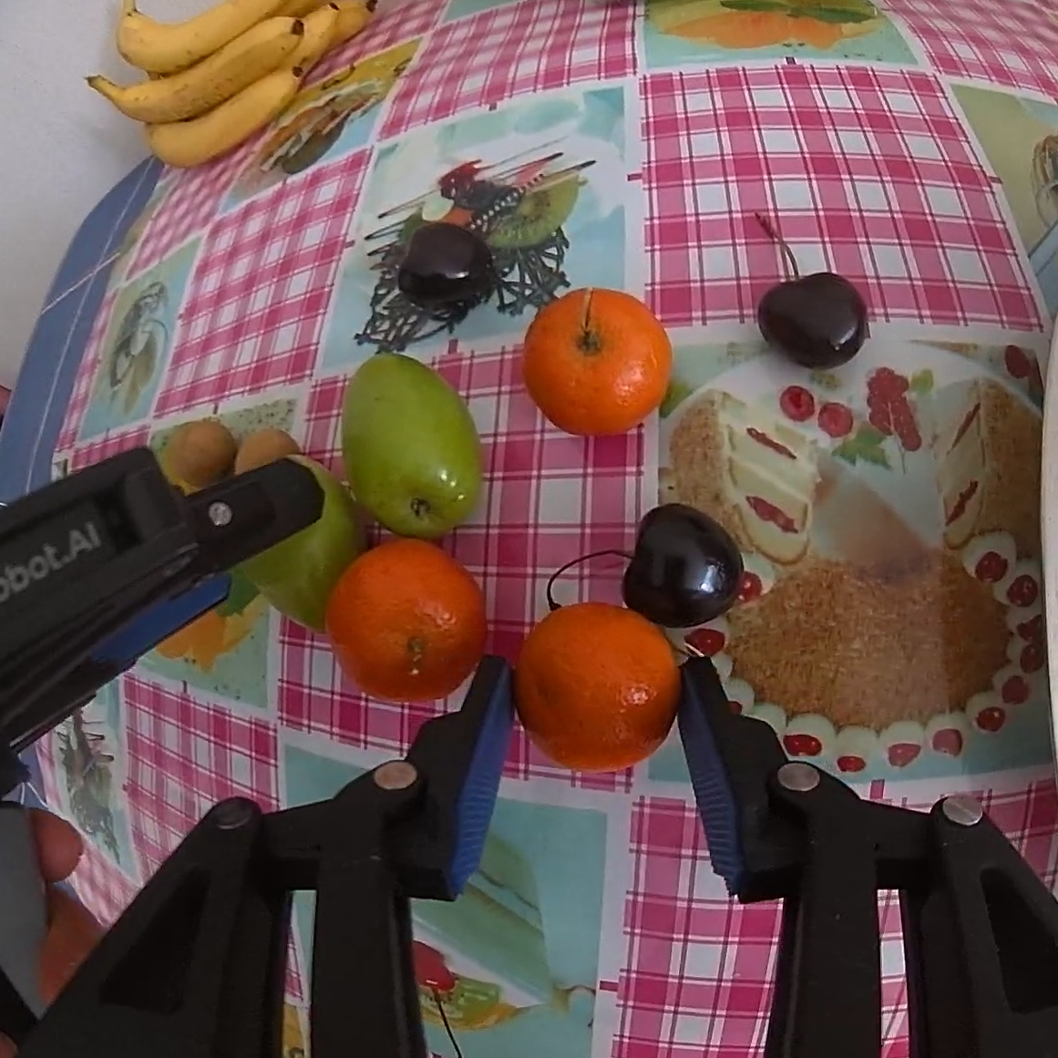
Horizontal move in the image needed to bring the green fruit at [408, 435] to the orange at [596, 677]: right.
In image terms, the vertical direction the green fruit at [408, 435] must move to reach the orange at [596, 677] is down.
